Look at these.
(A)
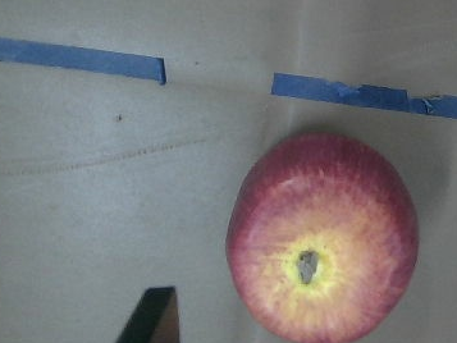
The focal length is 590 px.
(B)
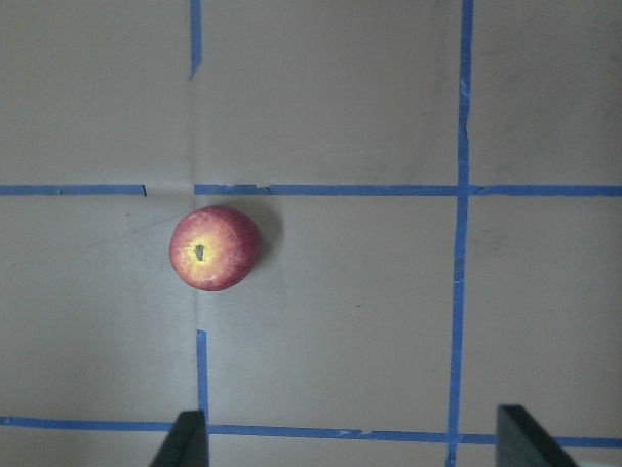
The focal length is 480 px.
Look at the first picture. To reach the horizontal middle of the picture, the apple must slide left.
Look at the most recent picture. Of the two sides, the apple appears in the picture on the left.
